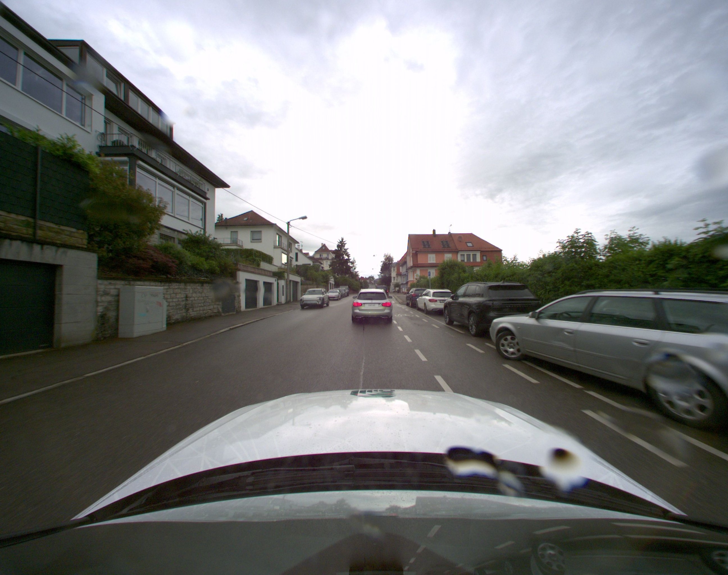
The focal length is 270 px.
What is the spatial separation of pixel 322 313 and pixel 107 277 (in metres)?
9.99

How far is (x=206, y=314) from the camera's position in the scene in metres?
13.8

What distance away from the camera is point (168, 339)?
8695mm

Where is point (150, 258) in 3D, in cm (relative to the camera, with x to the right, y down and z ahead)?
(-827, -103, 1032)

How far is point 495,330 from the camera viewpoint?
19.8ft

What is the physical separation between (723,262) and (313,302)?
1991 centimetres

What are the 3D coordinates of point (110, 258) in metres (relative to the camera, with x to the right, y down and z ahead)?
(-9.37, -0.97, 9.88)

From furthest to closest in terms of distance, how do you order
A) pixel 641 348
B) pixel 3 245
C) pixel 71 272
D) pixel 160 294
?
pixel 160 294
pixel 71 272
pixel 3 245
pixel 641 348

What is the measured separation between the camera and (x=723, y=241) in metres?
5.43

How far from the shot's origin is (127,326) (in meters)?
8.83

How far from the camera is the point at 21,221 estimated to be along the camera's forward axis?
6680 mm

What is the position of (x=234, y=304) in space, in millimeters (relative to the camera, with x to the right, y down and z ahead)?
(-8221, 1141, 16637)

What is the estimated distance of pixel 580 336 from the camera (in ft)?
13.5

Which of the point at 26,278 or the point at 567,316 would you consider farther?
the point at 26,278

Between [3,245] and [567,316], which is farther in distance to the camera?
[3,245]

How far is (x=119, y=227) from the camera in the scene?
8971mm

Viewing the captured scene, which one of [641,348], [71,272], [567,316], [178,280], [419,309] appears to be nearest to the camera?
[641,348]

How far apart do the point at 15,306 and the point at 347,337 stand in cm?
808

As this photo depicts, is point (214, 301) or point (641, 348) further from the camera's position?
point (214, 301)

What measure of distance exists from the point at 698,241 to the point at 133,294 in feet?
50.4

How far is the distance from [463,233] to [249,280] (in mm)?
50703

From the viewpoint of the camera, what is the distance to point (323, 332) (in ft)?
31.5

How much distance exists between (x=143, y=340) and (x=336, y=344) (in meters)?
6.30
